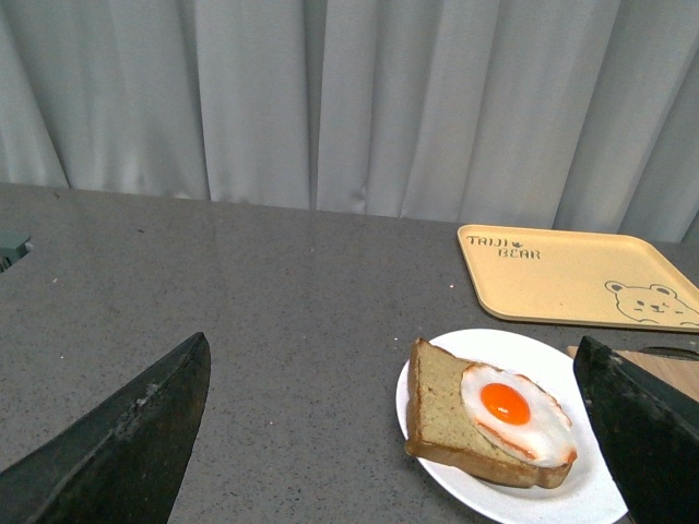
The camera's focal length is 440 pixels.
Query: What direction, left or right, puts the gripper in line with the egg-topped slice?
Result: right
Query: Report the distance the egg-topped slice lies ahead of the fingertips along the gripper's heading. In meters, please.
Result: 0.177 metres
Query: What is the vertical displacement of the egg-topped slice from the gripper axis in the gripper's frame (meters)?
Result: down 0.218 metres
